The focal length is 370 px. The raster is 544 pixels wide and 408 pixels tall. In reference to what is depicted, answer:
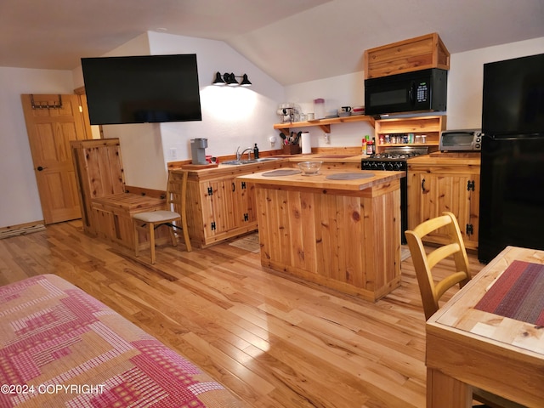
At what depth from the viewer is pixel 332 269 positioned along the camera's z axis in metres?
2.93

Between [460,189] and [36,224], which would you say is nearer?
[460,189]

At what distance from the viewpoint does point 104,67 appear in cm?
402

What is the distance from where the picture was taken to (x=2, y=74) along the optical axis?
213 inches

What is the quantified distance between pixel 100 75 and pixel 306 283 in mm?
3158

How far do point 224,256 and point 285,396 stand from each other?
7.40ft

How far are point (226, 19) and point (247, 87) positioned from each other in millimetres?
1311

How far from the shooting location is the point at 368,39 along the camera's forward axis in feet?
13.5

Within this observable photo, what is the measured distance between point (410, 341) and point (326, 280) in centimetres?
89

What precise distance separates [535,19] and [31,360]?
426 cm

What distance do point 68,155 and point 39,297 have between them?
5.21 meters

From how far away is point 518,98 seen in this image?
2832 millimetres

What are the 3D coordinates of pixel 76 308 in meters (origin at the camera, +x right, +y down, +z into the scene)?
(-0.78, 0.42, 1.46)

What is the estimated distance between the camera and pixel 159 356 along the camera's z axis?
1124 millimetres

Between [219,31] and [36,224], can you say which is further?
[36,224]

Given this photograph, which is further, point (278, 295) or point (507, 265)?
point (278, 295)

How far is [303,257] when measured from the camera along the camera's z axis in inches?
123

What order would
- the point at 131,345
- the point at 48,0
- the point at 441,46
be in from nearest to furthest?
1. the point at 131,345
2. the point at 48,0
3. the point at 441,46

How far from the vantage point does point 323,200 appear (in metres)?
2.87

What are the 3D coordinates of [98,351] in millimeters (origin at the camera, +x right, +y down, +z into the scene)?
(-549, 466, 1156)

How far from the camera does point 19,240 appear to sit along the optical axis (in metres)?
5.17

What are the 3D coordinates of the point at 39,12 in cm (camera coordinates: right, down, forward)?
(-213, -176, 336)

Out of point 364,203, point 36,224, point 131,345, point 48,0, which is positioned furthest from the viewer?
point 36,224
